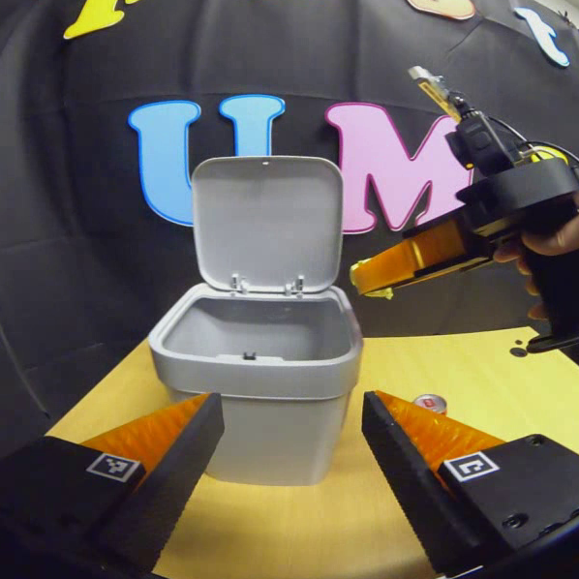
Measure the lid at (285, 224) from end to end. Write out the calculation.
Physical span ~ 19.7 cm
Edge pixels: (194, 224), (342, 224)
Span in the image = 342 - 194 = 148 px
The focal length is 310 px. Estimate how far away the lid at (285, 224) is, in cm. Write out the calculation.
Depth = focal length * physical span / span in the image = 310 * 19.7 / 148 = 41.3 cm
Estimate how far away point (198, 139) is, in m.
0.56
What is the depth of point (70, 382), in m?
0.69
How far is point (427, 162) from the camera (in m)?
0.58
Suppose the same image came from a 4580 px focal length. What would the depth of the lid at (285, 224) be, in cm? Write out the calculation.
Depth = focal length * physical span / span in the image = 4580 * 19.7 / 148 = 609.6 cm
